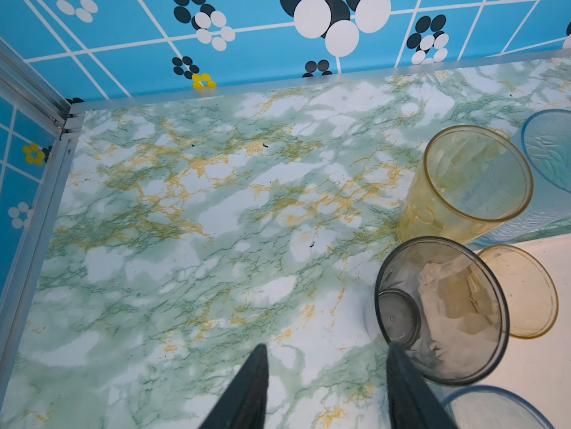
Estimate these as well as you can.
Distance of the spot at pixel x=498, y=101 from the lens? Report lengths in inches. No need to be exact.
15
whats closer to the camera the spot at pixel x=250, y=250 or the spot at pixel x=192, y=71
spot at pixel x=250, y=250
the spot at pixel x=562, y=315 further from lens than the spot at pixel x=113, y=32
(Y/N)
N
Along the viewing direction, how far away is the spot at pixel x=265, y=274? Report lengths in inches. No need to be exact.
13
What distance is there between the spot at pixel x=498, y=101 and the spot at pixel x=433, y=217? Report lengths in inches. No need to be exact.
13
